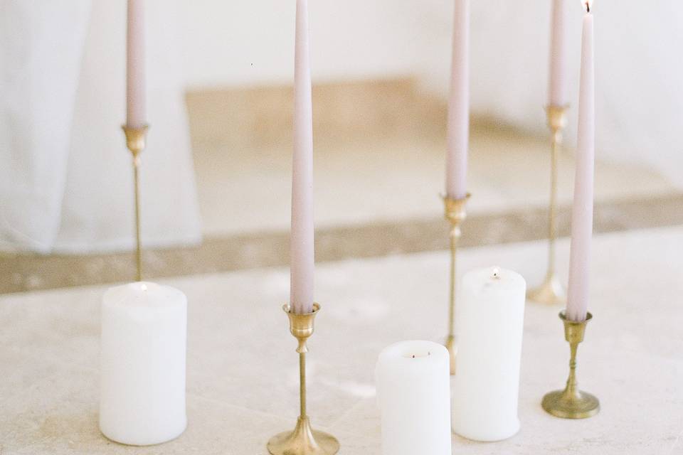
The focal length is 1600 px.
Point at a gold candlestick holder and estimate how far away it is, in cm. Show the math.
Position in the image: (551, 278)
Edges: (548, 303), (558, 106)
Span in pixels = √((558 − 548)² + (303 − 106)²) = 197 px
Real span ≈ 23.9 cm
Depth = focal length × real span ÷ span in pixels = 1600 × 23.9 ÷ 197 = 194.1 cm
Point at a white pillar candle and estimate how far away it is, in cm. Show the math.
Position in the image: (488, 354)
Edges: (484, 439), (494, 267)
Span in pixels = √((494 − 484)² + (439 − 267)²) = 172 px
Real span ≈ 16.8 cm
Depth = focal length × real span ÷ span in pixels = 1600 × 16.8 ÷ 172 = 156.3 cm
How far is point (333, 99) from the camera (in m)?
2.902
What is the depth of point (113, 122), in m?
2.104
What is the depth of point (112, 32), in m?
2.091
